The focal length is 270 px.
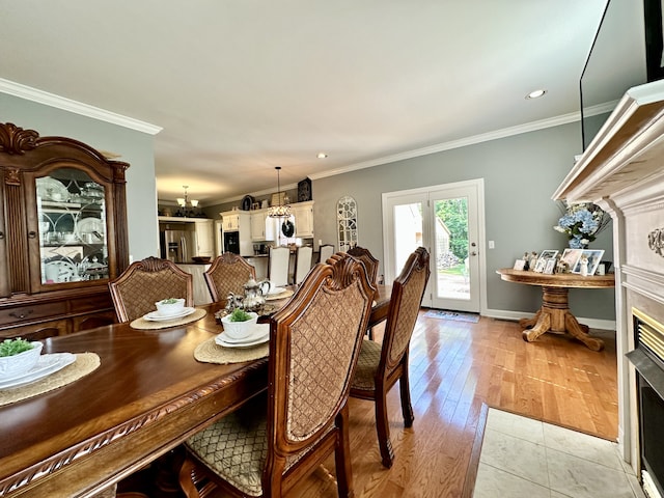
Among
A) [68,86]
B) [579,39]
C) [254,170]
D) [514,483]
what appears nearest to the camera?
[514,483]

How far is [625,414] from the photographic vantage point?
1315 millimetres

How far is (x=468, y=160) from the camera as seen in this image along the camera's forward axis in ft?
12.7

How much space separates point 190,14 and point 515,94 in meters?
2.85

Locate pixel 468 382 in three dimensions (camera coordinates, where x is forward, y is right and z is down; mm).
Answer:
(2129, 1065, 1040)

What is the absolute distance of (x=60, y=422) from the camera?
61 cm

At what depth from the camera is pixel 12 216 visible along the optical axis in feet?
6.16

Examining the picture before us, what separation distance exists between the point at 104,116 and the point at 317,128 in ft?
7.18

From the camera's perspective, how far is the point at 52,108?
2.45 metres

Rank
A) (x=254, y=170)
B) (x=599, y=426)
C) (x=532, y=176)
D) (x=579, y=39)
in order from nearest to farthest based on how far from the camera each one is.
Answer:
(x=599, y=426), (x=579, y=39), (x=532, y=176), (x=254, y=170)

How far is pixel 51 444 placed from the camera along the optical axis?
539mm

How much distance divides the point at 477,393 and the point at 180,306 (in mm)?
2080

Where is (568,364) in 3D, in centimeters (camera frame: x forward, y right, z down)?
(233, 202, 99)

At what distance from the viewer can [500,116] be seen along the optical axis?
3156mm

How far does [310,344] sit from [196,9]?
1985mm

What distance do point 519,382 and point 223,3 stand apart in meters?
3.22

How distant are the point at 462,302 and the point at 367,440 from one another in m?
3.00

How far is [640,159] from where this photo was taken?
74 cm

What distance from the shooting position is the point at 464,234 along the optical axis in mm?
3963

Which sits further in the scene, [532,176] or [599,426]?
[532,176]

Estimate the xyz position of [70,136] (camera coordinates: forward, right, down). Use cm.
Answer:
(254, -244, -105)

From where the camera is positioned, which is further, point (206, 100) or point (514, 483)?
point (206, 100)
